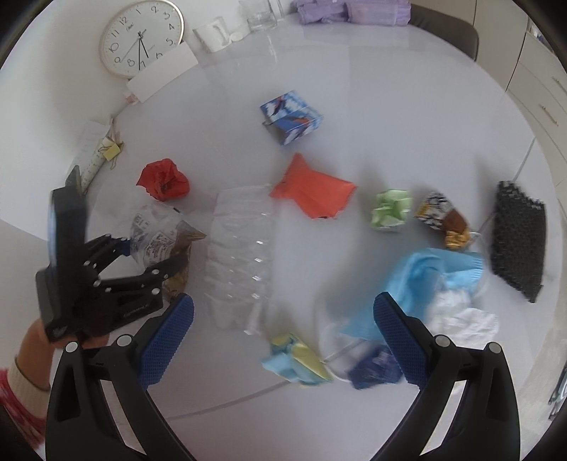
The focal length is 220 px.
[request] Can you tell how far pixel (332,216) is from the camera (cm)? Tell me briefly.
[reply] Roughly 20.2 centimetres.
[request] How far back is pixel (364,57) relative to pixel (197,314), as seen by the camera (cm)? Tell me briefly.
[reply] Approximately 7.4 centimetres.
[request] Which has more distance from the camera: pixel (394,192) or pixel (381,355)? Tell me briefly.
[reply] Probably pixel (394,192).
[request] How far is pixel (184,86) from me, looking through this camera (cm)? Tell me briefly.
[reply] Estimated at 38.6 centimetres.
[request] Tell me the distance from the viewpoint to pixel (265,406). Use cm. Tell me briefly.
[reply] About 16.9 centimetres.
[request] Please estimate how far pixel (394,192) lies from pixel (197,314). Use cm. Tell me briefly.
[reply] Around 23.5 centimetres.
